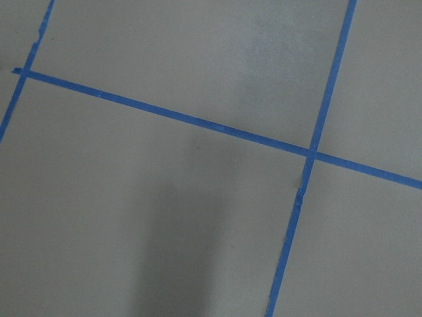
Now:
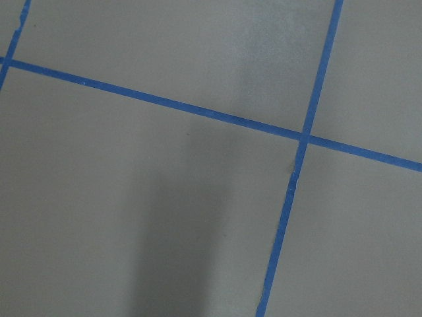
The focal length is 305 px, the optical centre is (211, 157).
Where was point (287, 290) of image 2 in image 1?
[292, 303]
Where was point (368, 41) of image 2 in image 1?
[374, 62]
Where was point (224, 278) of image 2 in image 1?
[231, 289]
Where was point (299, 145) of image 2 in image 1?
[306, 161]
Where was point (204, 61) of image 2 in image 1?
[215, 78]
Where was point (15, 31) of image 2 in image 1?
[34, 43]
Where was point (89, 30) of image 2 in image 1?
[105, 45]
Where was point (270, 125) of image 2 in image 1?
[278, 141]
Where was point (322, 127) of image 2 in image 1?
[328, 145]
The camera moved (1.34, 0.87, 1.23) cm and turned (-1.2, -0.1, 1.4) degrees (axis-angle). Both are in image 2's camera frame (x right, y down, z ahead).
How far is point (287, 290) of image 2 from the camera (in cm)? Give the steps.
Same point in image 1: (292, 303)
Lens distortion: small
With the camera's turn undone = (292, 303) rotated by (1.2, 0.1, -1.4) degrees = (295, 293)
Parallax in x = 295 − 287 = 8 px, too small to triangulate
Estimated depth ≈ 35.7 cm
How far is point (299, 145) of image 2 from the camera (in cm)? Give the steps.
Same point in image 1: (306, 161)
Lens distortion: small
With the camera's turn undone = (306, 161) rotated by (1.2, 0.1, -1.4) degrees = (307, 152)
Parallax in x = 307 − 299 = 8 px, too small to triangulate
Estimated depth ≈ 37.4 cm
